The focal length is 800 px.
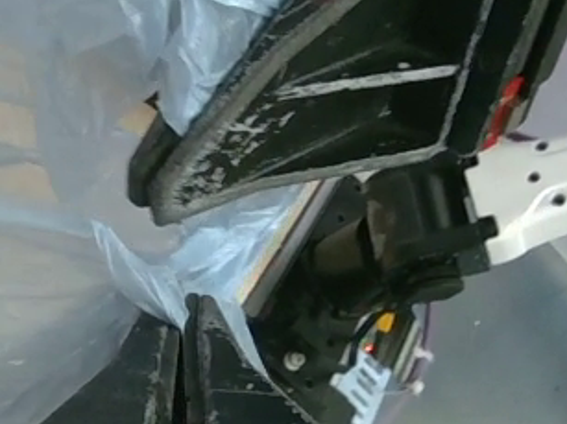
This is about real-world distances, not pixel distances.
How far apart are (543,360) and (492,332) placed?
0.071 meters

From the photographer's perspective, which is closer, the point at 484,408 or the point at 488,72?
the point at 488,72

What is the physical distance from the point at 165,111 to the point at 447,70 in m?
0.069

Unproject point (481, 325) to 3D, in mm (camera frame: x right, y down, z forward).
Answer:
(168, 98, 717)

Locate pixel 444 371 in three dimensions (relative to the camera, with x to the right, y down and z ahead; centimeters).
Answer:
(12.7, 12.9, 66.6)

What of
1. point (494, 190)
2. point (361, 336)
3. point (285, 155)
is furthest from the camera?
point (361, 336)

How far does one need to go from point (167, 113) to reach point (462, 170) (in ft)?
1.218

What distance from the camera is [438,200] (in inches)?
19.92

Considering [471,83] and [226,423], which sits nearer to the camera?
[226,423]

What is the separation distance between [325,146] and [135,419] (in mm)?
118

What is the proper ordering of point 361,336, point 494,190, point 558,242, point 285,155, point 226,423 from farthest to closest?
point 558,242 → point 361,336 → point 494,190 → point 285,155 → point 226,423

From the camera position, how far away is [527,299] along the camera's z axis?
777 mm

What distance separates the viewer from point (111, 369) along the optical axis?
0.102 meters

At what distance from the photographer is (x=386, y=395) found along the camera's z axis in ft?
2.014

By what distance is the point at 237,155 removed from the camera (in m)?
0.172

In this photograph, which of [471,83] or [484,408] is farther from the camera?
[484,408]

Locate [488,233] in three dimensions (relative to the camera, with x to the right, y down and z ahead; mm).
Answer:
(119, 12, 491)

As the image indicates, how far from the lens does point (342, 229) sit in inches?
23.17

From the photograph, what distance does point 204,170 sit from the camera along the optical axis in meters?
0.166

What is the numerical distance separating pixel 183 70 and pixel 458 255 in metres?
0.365

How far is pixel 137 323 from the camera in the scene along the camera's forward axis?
124 mm

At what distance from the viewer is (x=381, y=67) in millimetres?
186

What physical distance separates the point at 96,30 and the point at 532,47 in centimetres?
10.3
